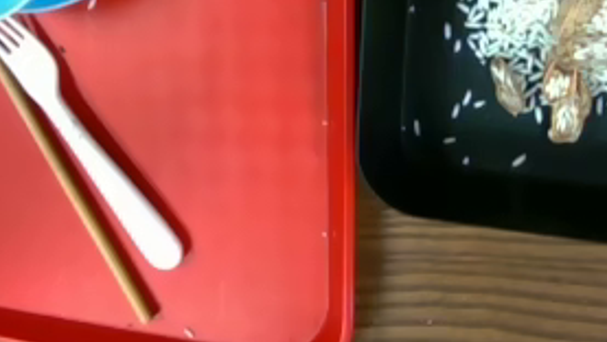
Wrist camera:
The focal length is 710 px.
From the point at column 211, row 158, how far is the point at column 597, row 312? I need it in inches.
It's about 7.2 in.
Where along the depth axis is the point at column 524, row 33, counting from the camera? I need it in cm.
Close to 28.1 cm.
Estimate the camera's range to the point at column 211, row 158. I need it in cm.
The camera is 34.2 cm from the point at column 211, row 158.
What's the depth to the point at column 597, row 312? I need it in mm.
311 mm, roughly.
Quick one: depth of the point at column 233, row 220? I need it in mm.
The point at column 233, row 220 sits about 349 mm away.
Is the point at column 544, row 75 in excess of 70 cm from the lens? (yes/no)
no
